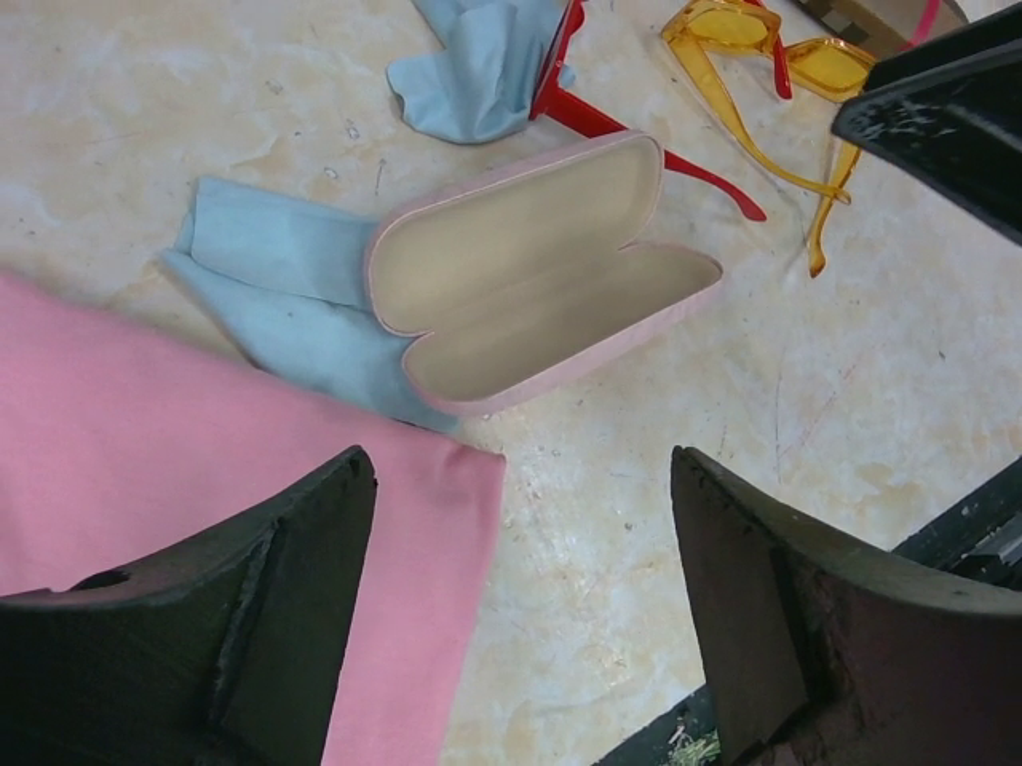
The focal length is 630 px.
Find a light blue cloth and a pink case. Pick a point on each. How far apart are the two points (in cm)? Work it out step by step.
Light blue cloth: at (272, 262), depth ~ 26.3 cm
Pink case: at (519, 280), depth ~ 30.7 cm
Gap across the image ~ 10.5 cm
Depth gap = 30.7 - 26.3 = 4.4 cm
Straight-line distance = sqrt(gap across the image**2 + depth gap**2) = sqrt(10.5**2 + 4.4**2) = 11.4 cm
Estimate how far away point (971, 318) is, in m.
0.424
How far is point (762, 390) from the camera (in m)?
0.348
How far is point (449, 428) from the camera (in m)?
0.280
